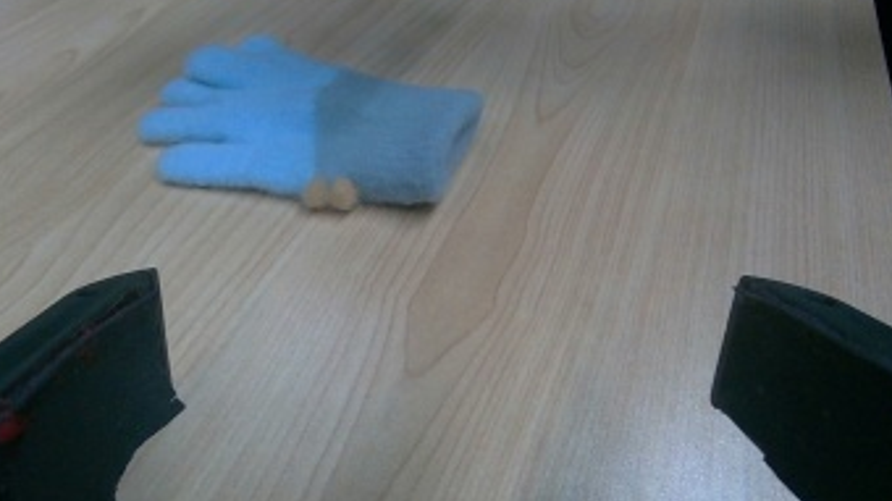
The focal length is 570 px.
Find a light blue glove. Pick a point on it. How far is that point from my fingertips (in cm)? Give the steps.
Where the fingertips would meet: at (436, 313), depth ~ 11.4 cm
Light blue glove: at (279, 124), depth ~ 20.7 cm
Forward = object depth - fingertip depth = 20.7 - 11.4 = 9.3 cm
Right of the fingertips ~ -4.9 cm
Down from the fingertips ~ -6.3 cm
Distance = sqrt(forward**2 + right**2 + down**2) = sqrt(9.3**2 + (-4.9)**2 + (-6.3)**2) = 12.3 cm
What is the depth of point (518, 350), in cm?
15.4
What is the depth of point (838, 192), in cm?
19.5
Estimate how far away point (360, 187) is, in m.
0.188
